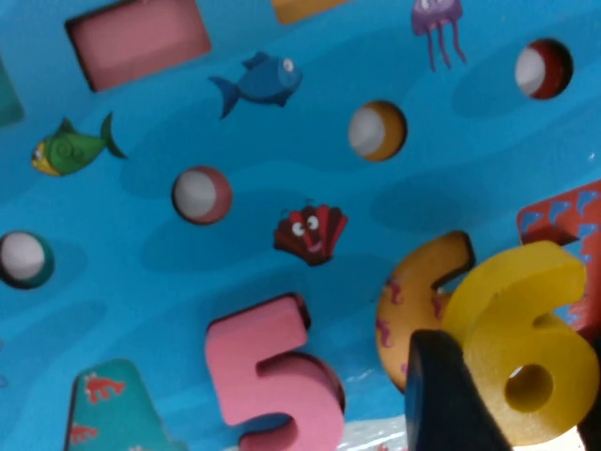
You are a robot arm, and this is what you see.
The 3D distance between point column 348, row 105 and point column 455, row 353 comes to 0.053 m.
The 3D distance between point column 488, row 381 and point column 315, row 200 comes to 0.049 m.
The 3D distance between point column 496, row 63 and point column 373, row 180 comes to 0.035 m.
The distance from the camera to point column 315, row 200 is 0.122 m.
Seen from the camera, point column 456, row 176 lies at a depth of 0.123 m.
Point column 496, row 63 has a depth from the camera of 0.119 m.
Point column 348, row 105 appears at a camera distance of 0.118 m.
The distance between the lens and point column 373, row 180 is 0.122 m.
